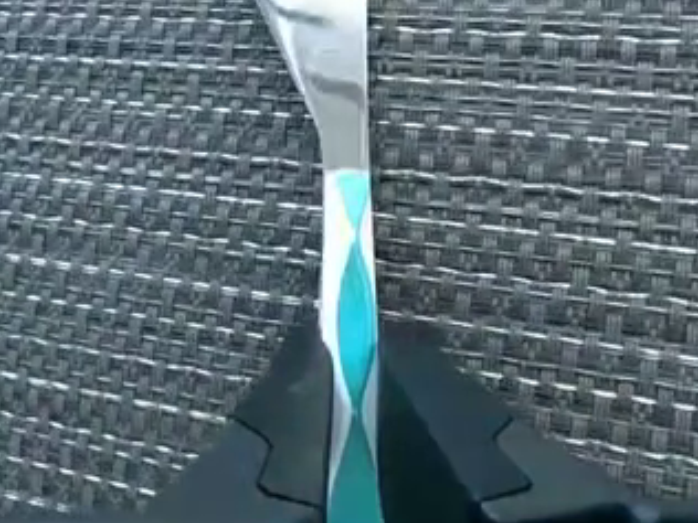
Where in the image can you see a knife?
(323,111)

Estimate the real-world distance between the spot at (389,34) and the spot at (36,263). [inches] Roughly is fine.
Approximately 3 inches.

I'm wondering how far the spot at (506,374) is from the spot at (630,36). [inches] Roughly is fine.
They're about 2 inches apart.

